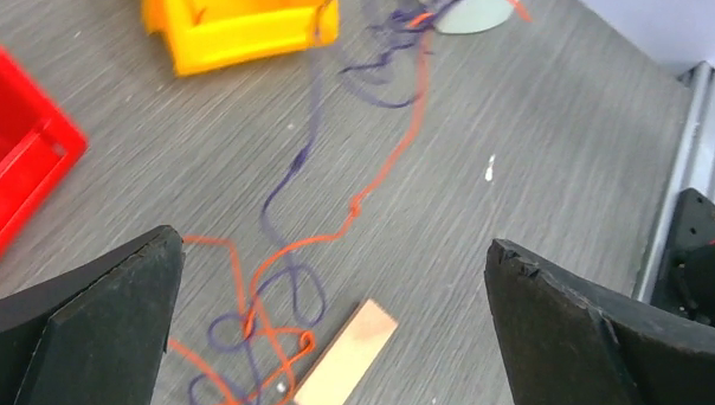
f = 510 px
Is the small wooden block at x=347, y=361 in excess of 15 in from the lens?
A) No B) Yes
A
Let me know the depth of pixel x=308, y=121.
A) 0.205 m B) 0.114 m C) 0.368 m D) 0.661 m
C
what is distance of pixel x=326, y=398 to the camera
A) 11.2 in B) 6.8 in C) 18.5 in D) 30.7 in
A
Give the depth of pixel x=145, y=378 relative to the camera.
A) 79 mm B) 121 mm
B
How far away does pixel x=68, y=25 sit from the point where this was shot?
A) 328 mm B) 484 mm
A
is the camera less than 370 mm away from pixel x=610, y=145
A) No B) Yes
A
